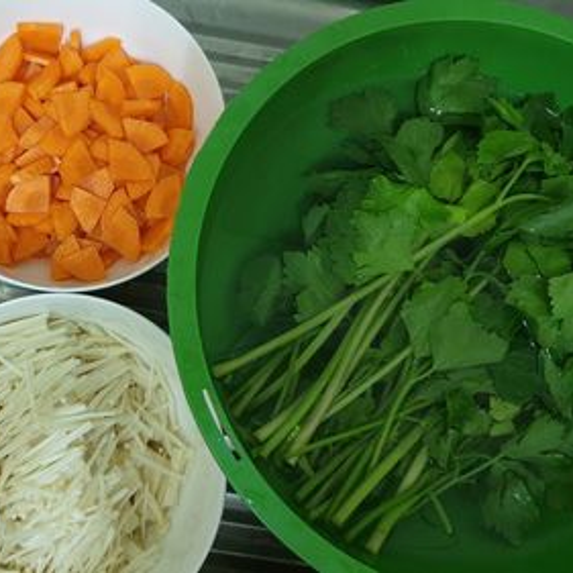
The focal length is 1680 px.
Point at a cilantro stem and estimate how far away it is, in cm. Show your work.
Pixel: (345, 363)
Edges: (298, 447), (394, 278)
Span in pixels = √((394 - 298)² + (447 - 278)²) = 194 px
Physical span ≈ 10.3 cm
Distance = focal length × physical span / span in pixels = 1680 × 10.3 / 194 = 89.2 cm
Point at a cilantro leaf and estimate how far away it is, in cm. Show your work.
Pixel: (392, 227)
Edges: (355, 276), (423, 190)
Span in pixels = √((423 - 355)² + (276 - 190)²) = 110 px
Physical span ≈ 5.7 cm
Distance = focal length × physical span / span in pixels = 1680 × 5.7 / 110 = 87.1 cm
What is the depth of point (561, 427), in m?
0.88
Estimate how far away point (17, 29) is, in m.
1.03
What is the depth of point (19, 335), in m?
0.99
